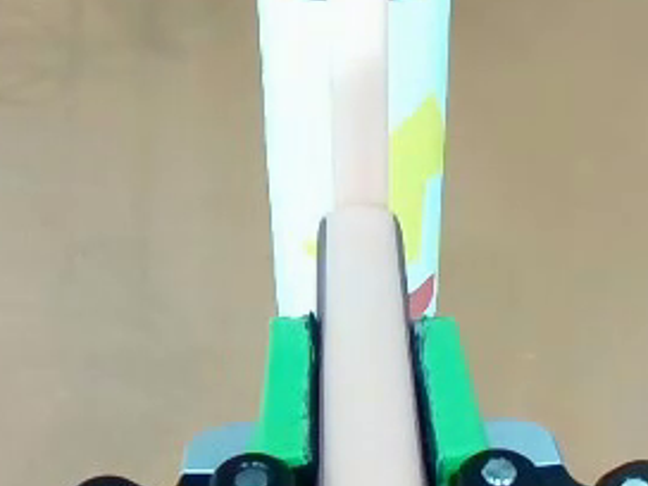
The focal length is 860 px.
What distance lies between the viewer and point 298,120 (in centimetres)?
19.4

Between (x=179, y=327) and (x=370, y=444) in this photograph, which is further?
(x=179, y=327)

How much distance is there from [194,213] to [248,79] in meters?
0.07

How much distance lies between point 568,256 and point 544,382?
6.9 centimetres

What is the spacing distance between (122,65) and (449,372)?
31.1cm

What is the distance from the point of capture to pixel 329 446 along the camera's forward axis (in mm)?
128

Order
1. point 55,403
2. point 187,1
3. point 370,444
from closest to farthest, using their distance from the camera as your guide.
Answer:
point 370,444, point 187,1, point 55,403

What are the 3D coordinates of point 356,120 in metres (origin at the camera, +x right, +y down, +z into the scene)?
(0.006, -0.025, 0.175)

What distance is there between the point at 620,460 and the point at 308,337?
348mm

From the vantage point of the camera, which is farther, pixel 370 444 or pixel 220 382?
pixel 220 382

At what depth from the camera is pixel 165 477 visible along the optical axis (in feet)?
1.53

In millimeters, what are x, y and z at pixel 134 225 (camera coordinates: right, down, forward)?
(-95, -8, 428)

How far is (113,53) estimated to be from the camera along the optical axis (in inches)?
15.96

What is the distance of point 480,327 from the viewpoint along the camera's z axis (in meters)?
0.43

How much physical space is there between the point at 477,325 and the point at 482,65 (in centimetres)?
13.0

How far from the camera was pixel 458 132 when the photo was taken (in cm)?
40.6

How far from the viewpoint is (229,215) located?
42.4 cm

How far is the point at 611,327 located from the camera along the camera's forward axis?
0.43 meters

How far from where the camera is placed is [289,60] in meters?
0.19

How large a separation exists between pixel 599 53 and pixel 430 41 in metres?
0.23

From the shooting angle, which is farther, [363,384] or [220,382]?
[220,382]

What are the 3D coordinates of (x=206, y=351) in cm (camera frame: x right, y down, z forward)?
(-6.1, 5.6, 44.4)

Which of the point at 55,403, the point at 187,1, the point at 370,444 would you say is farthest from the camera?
the point at 55,403
